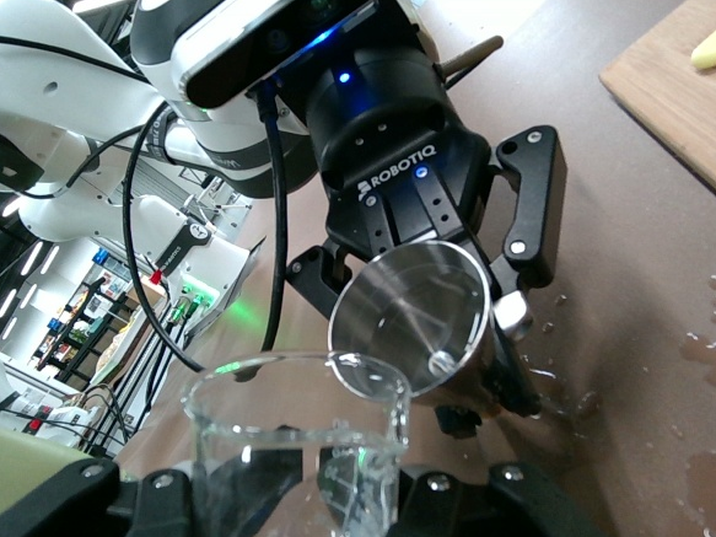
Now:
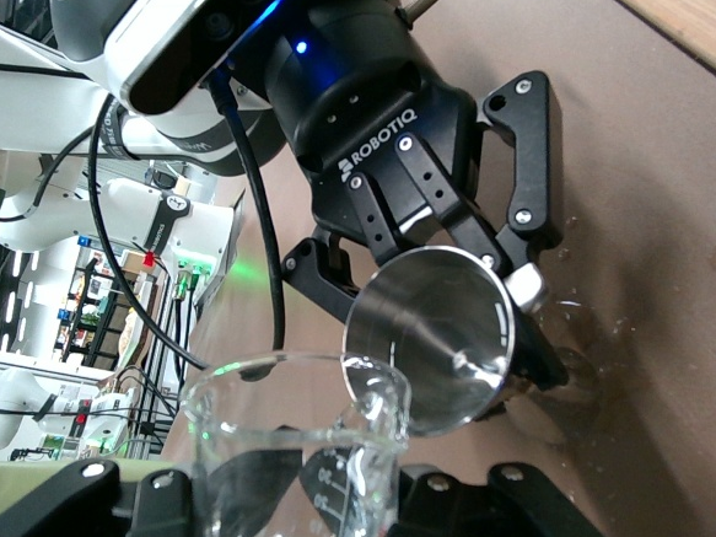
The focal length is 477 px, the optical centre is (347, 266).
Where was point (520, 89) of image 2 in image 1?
[531, 138]
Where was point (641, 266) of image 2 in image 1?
[617, 346]
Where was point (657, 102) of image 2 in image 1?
[656, 206]
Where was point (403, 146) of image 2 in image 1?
[419, 174]
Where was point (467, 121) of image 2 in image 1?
[480, 163]
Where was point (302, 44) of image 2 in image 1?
[345, 75]
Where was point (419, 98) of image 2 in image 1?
[440, 138]
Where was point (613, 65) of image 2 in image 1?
[623, 171]
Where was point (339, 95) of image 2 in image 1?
[370, 120]
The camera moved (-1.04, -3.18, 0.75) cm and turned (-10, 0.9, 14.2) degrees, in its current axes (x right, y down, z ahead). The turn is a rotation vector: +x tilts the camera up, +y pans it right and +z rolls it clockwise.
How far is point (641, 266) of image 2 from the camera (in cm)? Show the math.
Match in image 1: (617, 346)
Lens distortion: small
Corrected for the turn = (617, 346) rotated by (10, -0.9, -14.2) degrees = (608, 196)
Disparity in y = 196 - 266 = -70 px
Pixels from centre = 196 - 266 = -70 px
Depth = (focal length * move down - pixels from centre * move ahead) / disparity = (477 * (-3.18) - (-70) * 0.75) / (-70) = (-1516.86 - (-52.5)) / (-70) = -1464.36 / (-70) = 20.9 cm
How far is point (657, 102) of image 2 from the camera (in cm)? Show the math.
Match in image 1: (656, 206)
Lens distortion: small
Corrected for the turn = (656, 206) rotated by (10, -0.9, -14.2) degrees = (626, 43)
Disparity in y = 43 - 102 = -59 px
Pixels from centre = 43 - 266 = -223 px
Depth = (focal length * move down - pixels from centre * move ahead) / disparity = (477 * (-3.18) - (-223) * 0.75) / (-59) = (-1516.86 - (-167.25)) / (-59) = -1349.61 / (-59) = 22.9 cm
